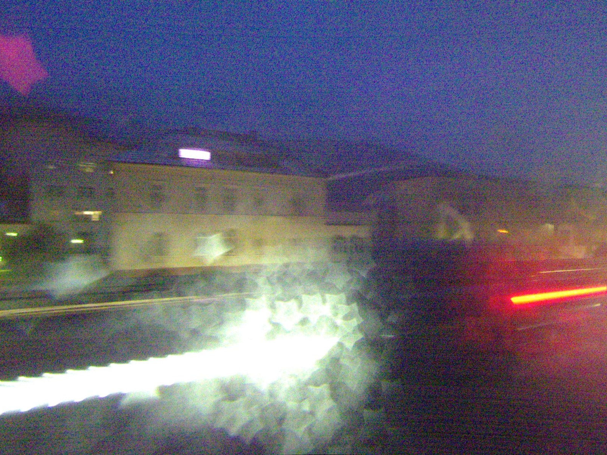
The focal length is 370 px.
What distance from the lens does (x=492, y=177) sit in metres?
54.7

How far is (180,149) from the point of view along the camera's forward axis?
3499 centimetres

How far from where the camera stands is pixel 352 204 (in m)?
63.9

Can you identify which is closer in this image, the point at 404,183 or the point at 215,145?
the point at 215,145

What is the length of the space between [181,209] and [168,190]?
1.92 meters

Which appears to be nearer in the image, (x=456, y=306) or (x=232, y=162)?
(x=456, y=306)

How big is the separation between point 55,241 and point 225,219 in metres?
13.5

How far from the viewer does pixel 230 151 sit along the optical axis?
36835mm

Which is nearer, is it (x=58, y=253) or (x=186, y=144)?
(x=58, y=253)

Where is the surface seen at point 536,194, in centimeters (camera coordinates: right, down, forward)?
(3743, -511, 5764)

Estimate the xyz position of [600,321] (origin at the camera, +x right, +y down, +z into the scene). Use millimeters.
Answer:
(3503, 1061, 4177)

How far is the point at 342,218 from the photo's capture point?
1645 inches

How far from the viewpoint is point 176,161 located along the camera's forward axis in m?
34.0

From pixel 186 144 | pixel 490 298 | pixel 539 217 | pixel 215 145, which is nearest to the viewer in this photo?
pixel 490 298

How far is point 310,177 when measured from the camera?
39.9 metres

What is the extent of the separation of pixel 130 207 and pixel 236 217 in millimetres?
9092

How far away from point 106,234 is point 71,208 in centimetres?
690

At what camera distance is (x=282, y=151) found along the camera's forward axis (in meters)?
41.6

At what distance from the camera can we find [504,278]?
3586 mm

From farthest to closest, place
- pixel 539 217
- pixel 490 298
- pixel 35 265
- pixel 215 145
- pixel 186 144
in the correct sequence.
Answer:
pixel 539 217, pixel 215 145, pixel 186 144, pixel 35 265, pixel 490 298

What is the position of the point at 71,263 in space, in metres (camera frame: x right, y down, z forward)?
(-18.04, 2.68, 30.37)

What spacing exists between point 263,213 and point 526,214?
43.5m

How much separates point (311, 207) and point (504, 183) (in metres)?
32.6
